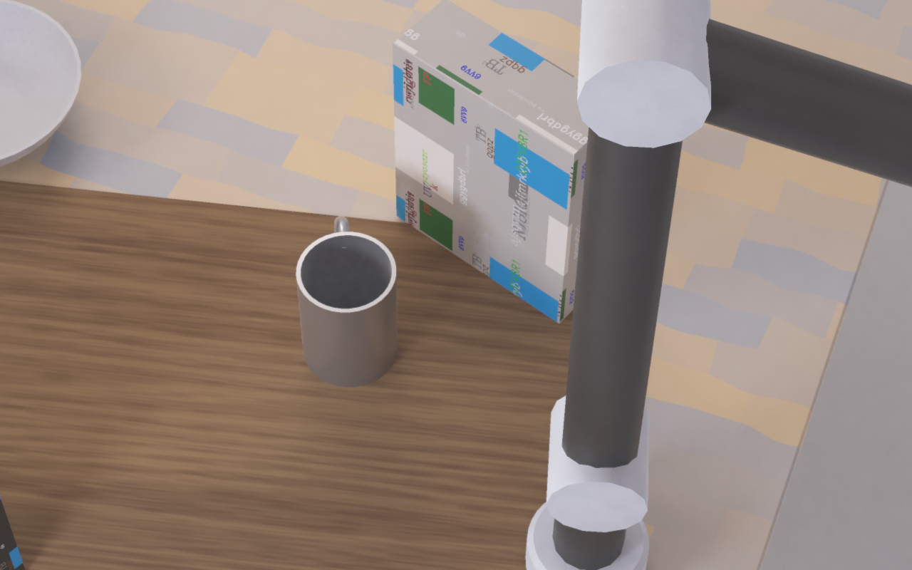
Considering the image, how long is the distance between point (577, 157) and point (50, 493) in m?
0.427

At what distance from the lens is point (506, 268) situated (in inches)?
57.86

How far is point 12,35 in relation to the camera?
5.255 feet

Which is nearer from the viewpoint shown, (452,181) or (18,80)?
(452,181)

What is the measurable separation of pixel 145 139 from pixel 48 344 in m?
0.201

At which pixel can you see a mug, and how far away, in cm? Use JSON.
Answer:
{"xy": [348, 283], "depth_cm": 144.8}

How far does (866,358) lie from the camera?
224.9 cm

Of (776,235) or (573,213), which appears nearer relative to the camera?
(573,213)

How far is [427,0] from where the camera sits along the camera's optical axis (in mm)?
1662

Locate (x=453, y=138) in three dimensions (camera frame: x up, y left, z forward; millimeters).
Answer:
(101, 2, 1401)

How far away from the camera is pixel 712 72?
933 millimetres

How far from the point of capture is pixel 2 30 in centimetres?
160.2

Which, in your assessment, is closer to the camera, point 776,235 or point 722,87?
point 722,87

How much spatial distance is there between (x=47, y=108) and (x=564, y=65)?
40.9 cm

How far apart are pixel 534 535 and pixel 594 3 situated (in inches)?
19.14

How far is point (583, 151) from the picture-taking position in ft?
4.349

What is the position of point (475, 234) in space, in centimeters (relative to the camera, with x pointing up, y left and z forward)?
(3.6, -1.4, 146.7)

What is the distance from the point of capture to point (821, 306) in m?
1.485
